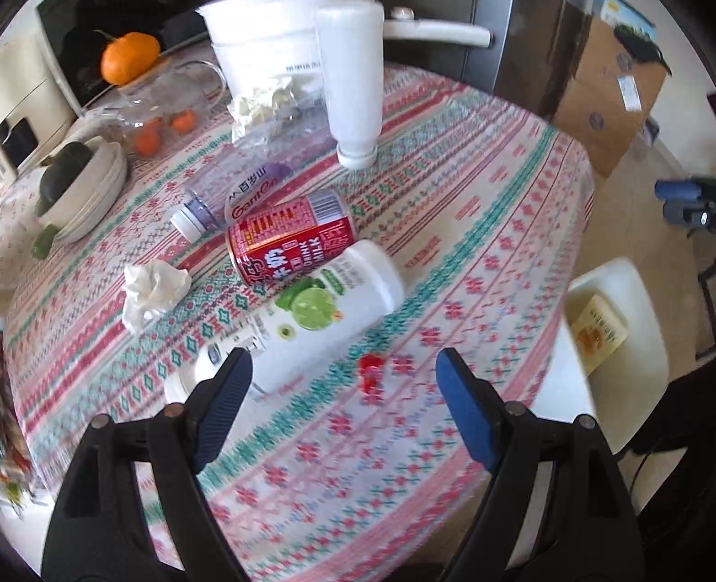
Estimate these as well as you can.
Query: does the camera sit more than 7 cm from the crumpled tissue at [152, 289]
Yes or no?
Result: Yes
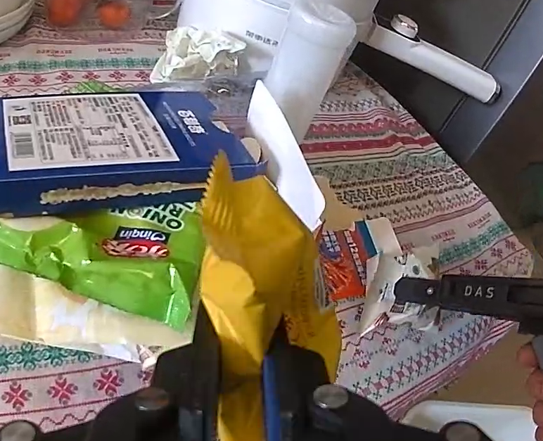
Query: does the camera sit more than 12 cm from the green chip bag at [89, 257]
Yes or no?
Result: Yes
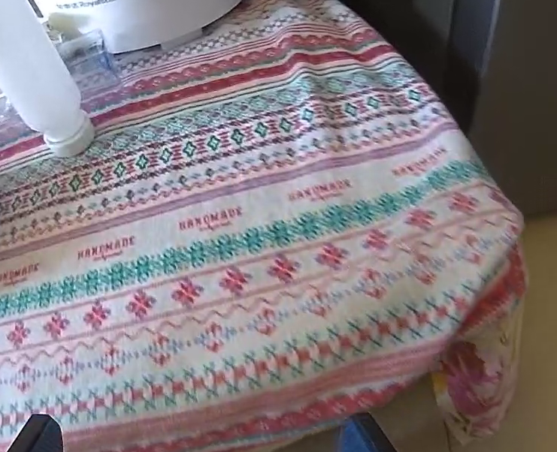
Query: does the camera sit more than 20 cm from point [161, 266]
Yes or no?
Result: Yes
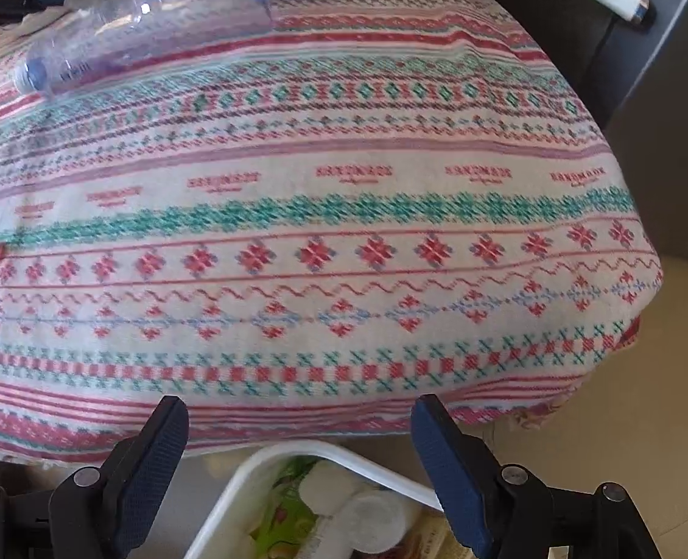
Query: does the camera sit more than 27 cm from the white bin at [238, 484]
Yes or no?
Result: No
